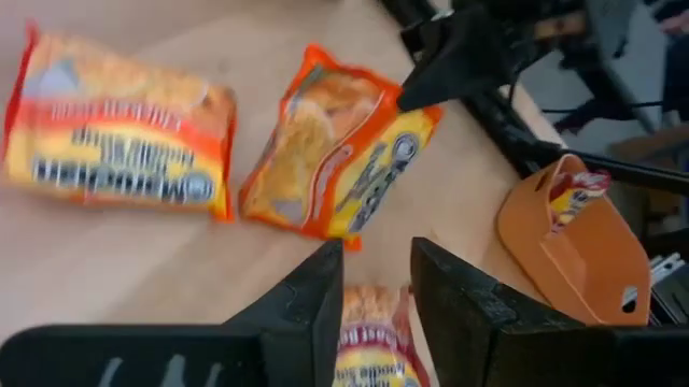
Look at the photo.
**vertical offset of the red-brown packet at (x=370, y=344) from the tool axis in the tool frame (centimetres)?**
The up/down move of the end effector in its own frame that lines it up with the red-brown packet at (x=370, y=344) is 13.1 centimeters down.

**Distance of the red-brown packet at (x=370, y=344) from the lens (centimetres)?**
The red-brown packet at (x=370, y=344) is at a depth of 25.1 centimeters.

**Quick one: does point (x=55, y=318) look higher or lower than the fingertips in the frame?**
In the frame, point (x=55, y=318) appears lower than the fingertips.

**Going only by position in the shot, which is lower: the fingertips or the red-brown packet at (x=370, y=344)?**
The red-brown packet at (x=370, y=344) is lower in the shot.

